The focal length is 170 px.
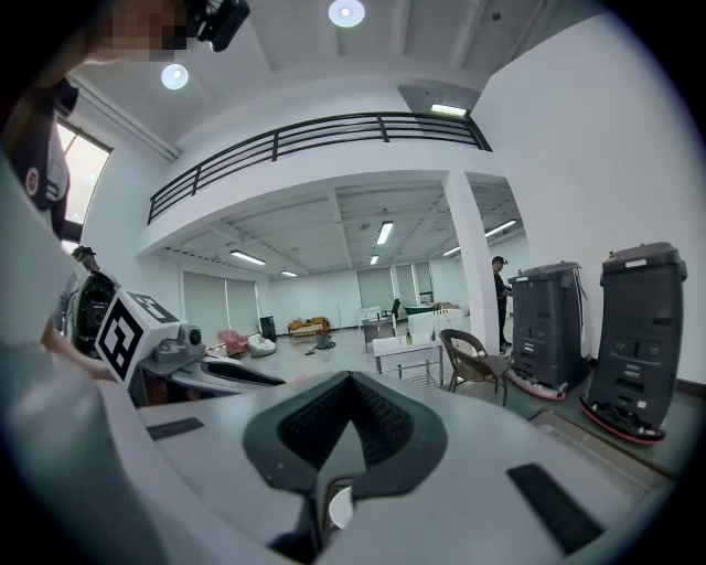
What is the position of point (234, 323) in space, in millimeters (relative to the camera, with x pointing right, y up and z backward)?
(-3456, -1064, -4267)

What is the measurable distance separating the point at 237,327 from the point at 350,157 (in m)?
5.174

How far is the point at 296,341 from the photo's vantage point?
5139mm

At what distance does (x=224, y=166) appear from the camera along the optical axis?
174.3cm

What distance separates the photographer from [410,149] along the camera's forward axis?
1476 mm

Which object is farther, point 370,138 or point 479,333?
point 370,138

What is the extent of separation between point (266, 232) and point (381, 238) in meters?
2.266

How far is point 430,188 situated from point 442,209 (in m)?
0.520

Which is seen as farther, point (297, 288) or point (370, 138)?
point (297, 288)

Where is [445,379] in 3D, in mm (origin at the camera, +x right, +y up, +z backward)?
(1062, -1037, -1608)

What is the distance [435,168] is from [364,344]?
3.871m

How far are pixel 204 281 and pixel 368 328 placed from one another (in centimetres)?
420.6

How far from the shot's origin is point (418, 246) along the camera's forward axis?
15.566 feet

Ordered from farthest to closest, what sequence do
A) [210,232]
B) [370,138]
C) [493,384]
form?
[210,232] > [370,138] > [493,384]

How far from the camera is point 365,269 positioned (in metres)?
5.075

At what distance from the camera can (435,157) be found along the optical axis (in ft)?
4.818

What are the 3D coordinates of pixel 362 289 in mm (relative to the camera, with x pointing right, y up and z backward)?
(332, -60, -5103)

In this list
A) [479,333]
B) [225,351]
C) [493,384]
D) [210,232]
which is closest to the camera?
[493,384]

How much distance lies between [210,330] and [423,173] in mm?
5217

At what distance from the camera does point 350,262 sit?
4873 mm

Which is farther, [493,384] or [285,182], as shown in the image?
[285,182]

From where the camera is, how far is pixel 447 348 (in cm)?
101.4

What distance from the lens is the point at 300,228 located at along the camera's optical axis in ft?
9.680
